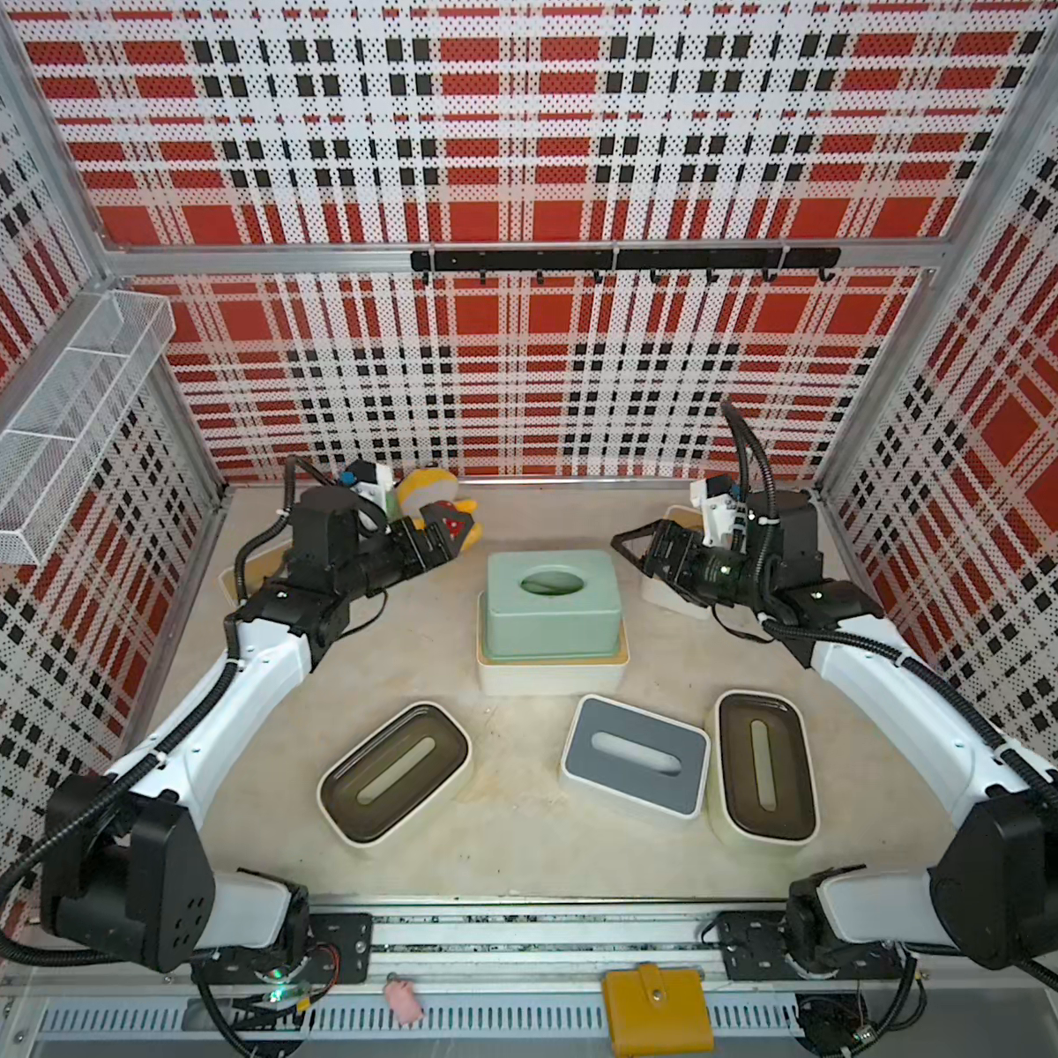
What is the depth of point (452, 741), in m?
0.847
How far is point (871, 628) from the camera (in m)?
0.561
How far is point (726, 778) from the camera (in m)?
0.810
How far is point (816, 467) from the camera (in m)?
1.243
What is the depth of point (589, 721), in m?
0.877
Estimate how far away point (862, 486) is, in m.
1.171
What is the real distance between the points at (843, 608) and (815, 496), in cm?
72.5
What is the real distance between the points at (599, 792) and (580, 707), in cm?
11.3
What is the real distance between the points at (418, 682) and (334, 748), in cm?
15.2
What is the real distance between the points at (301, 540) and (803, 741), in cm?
67.9
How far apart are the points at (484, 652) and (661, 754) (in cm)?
27.1
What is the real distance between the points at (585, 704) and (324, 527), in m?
0.469
